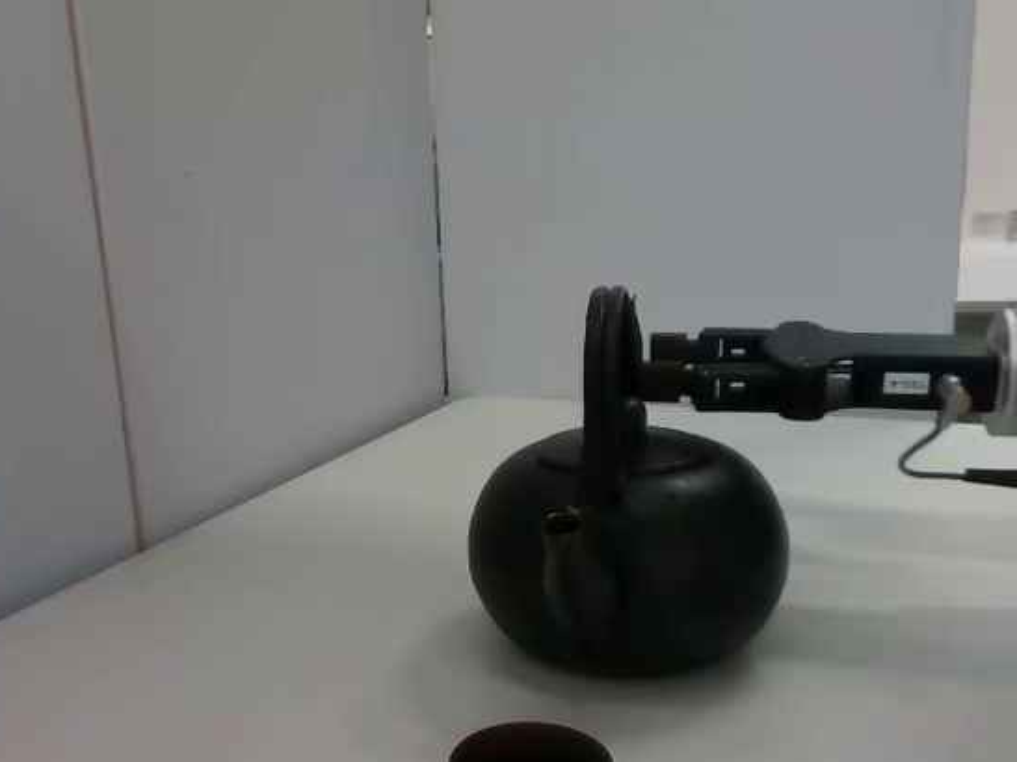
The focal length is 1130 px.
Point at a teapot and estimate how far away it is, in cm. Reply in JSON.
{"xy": [631, 539], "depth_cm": 43.4}
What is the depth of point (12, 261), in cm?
56.8
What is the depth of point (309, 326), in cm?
80.6
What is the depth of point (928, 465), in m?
0.726
